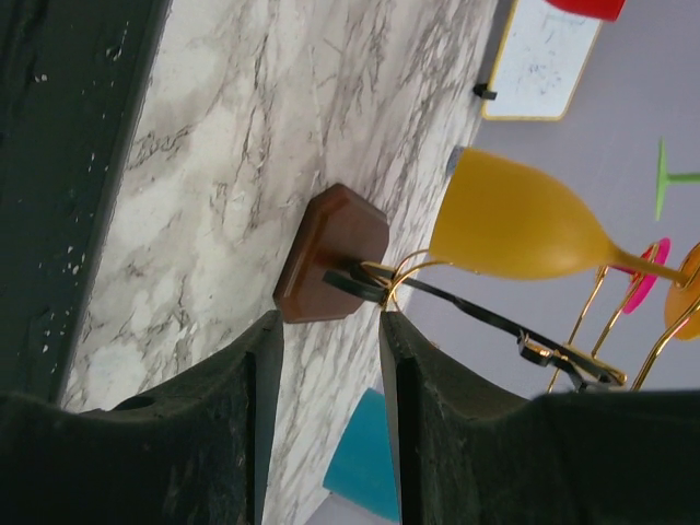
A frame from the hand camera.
Q1. Still short of the rack at (x=328, y=317) after the jaws advance 8 cm straight ahead?
A1. yes

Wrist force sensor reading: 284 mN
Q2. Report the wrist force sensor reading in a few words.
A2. 284 mN

Q3. Can you see if the rack at (x=328, y=317) is left of the fingertips?
A3. yes

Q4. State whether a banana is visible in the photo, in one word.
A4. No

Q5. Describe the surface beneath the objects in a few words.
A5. White and gray marble-patterned surface

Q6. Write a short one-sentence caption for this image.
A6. A robot gripper reaches toward a stand holding colorful plastic stemmed glasses.

